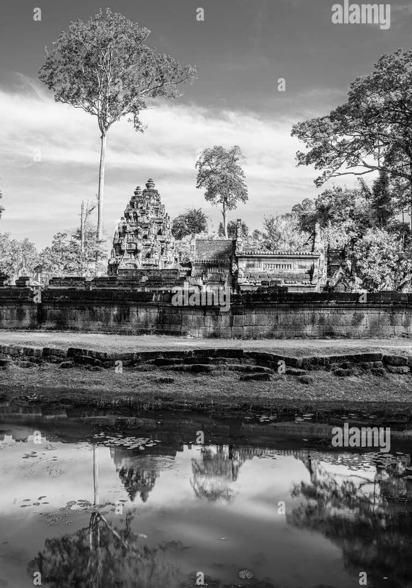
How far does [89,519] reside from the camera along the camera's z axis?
393cm

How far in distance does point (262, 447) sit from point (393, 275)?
54.2 ft

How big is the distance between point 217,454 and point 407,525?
2.38 metres

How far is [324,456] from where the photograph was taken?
579 centimetres

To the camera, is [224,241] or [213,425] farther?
[224,241]

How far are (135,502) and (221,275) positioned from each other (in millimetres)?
29554

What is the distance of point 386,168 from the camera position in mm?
24484

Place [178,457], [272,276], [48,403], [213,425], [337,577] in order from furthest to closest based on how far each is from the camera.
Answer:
[272,276], [48,403], [213,425], [178,457], [337,577]

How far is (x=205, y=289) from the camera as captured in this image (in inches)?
741

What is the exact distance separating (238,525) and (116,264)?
32449 millimetres

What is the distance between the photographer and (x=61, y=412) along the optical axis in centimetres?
804

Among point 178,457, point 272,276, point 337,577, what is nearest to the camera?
point 337,577

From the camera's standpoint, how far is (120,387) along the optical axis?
9459mm

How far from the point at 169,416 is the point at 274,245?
161ft

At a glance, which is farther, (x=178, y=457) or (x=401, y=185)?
(x=401, y=185)

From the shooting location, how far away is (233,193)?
6594 centimetres

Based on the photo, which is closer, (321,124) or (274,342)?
(274,342)

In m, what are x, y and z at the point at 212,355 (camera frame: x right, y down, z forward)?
(0.13, 1.20, 10.12)

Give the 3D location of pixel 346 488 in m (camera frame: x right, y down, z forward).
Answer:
(1.30, 1.80, 4.74)

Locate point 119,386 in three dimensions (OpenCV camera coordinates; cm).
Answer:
(-159, 171, 949)

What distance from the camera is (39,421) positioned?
7.40 m

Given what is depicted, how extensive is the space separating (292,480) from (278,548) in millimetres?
1455

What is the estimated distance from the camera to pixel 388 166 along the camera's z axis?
25.8 meters
